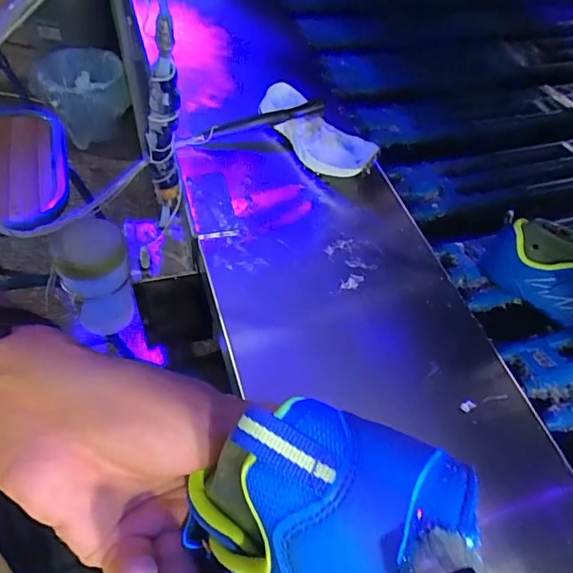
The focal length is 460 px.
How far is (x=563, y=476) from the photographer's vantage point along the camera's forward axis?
0.369m

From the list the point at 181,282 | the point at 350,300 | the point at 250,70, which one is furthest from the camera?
the point at 250,70

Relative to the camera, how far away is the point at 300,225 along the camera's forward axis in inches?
19.14

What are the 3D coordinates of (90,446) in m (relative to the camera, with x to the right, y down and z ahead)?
(-0.075, 0.062, 0.178)

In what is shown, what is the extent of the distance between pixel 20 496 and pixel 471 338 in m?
0.385

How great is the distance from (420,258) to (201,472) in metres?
0.337

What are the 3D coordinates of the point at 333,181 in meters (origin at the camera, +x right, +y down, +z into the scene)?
(0.054, -0.121, 0.534)

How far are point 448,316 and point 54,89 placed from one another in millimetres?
1258

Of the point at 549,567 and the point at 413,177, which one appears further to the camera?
the point at 413,177

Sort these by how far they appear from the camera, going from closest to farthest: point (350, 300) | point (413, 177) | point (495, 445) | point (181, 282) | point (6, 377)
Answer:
point (6, 377) → point (495, 445) → point (350, 300) → point (181, 282) → point (413, 177)

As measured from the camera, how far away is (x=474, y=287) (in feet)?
1.709

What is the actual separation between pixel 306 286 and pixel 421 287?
11.3 cm

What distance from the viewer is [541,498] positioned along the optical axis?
14.19 inches

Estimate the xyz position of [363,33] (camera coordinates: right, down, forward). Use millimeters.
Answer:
(146, -480, 879)

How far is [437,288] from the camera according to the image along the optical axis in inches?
17.94

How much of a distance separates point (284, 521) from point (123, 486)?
3.87 inches

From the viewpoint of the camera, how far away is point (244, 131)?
0.544 meters

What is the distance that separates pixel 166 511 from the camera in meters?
0.203

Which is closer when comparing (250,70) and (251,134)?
(251,134)

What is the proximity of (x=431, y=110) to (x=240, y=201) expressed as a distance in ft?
1.442

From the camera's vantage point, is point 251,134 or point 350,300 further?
point 251,134

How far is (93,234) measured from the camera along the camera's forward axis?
50.0 centimetres

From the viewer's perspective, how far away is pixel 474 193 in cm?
61.7
